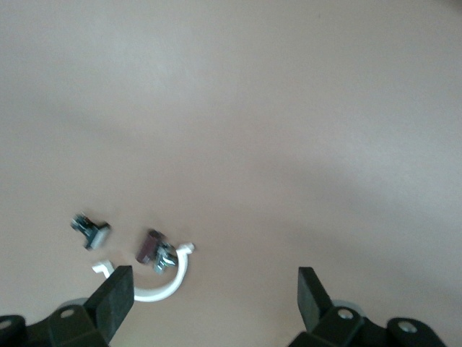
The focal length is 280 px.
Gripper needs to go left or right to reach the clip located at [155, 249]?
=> The answer is left.
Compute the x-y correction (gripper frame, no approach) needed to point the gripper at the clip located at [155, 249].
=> It's 5.4in left and 4.2in down.
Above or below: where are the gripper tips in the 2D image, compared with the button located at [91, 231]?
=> The gripper tips appear below the button located at [91, 231] in the 2D image.
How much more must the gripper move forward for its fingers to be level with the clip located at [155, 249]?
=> Approx. 14.0in.
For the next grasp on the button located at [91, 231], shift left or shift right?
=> Pretty sure it's left.
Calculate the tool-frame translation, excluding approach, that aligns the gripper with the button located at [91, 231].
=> The gripper should go 10.0in left and 2.8in down.
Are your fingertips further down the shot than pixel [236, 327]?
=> No.
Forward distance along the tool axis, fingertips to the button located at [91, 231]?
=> 13.6in ahead.
